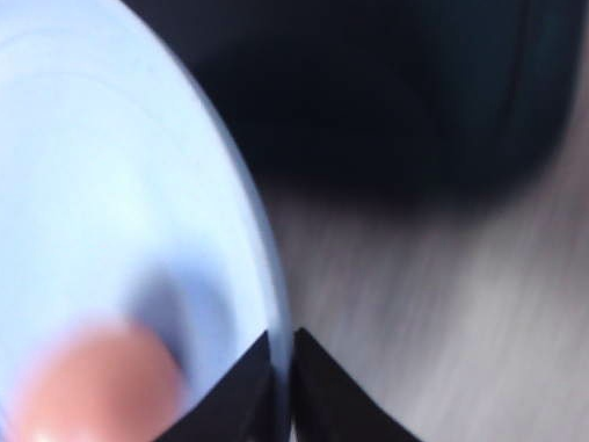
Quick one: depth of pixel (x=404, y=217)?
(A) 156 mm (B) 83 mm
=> (A)
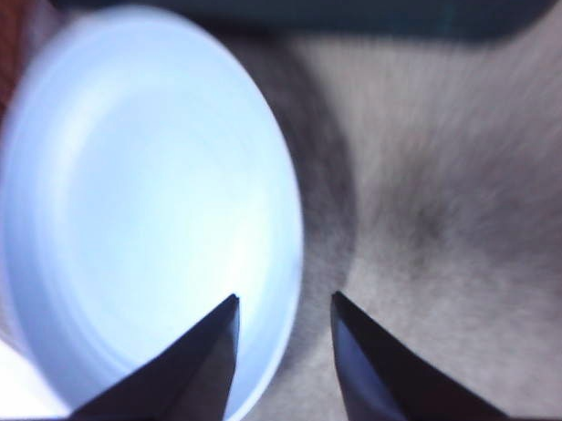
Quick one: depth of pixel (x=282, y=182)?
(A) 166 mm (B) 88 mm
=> (A)
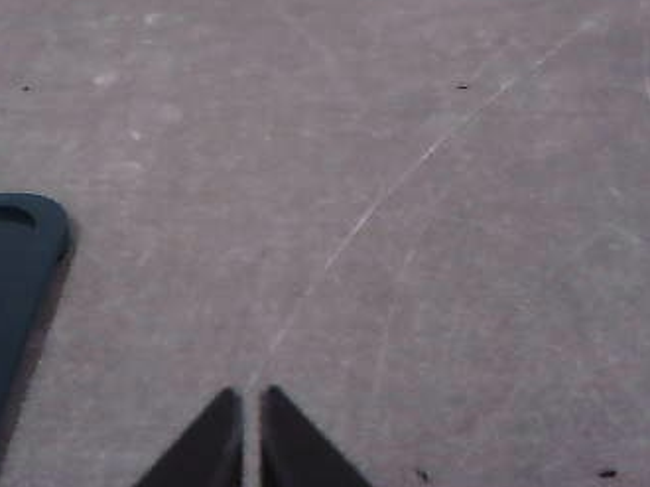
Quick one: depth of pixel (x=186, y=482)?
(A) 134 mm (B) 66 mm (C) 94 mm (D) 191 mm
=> (C)
